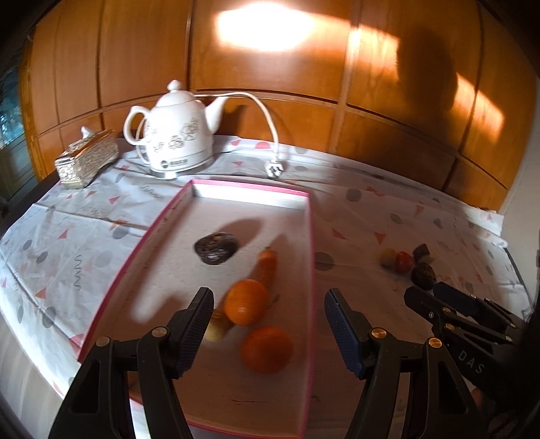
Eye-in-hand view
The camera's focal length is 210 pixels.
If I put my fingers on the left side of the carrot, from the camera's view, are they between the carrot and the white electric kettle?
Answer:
yes
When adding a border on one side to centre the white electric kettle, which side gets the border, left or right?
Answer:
left
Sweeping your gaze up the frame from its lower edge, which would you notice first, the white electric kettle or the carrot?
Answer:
the carrot
